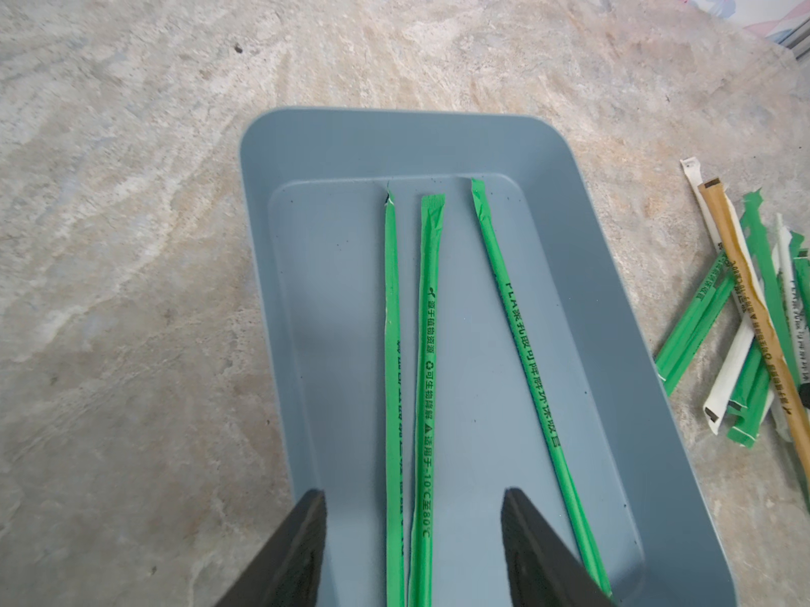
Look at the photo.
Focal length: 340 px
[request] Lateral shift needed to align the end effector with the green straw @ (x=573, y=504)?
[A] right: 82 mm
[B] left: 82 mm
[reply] A
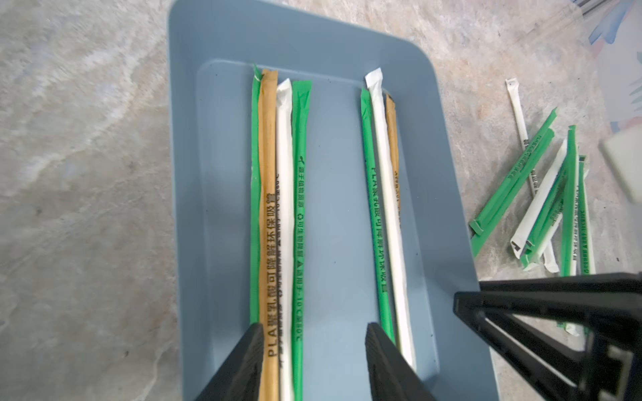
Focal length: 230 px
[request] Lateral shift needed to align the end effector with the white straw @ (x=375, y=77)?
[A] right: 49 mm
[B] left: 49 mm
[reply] A
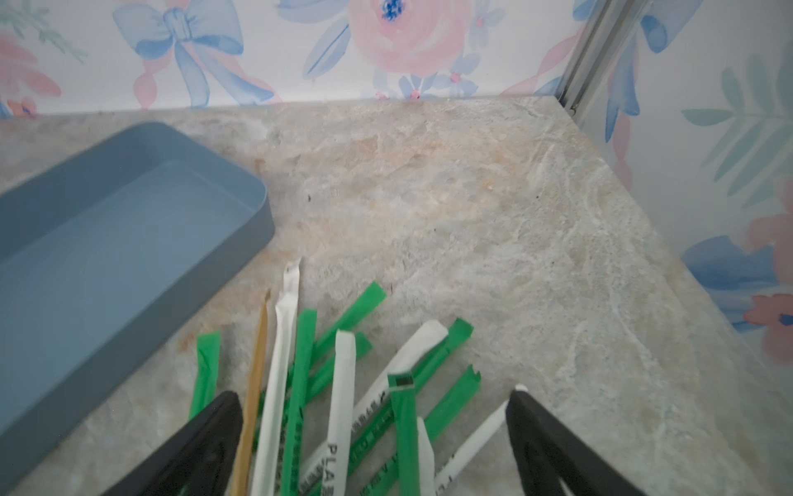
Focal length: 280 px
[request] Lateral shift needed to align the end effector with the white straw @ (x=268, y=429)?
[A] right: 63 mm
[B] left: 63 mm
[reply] B
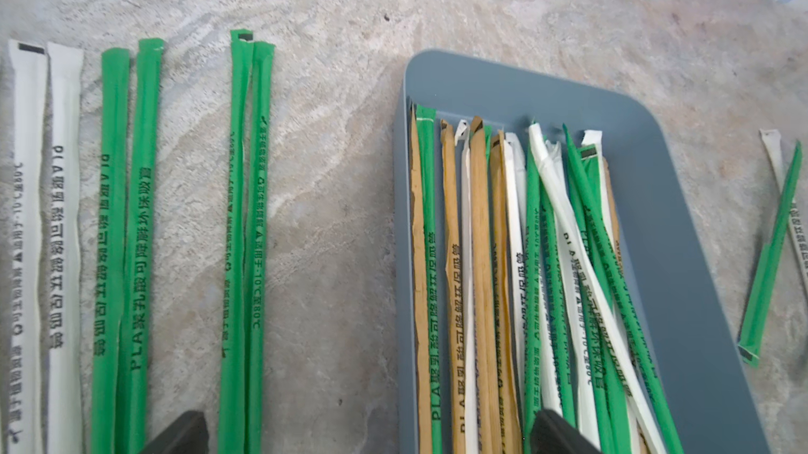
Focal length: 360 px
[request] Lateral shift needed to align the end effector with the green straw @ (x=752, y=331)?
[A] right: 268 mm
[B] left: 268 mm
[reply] A
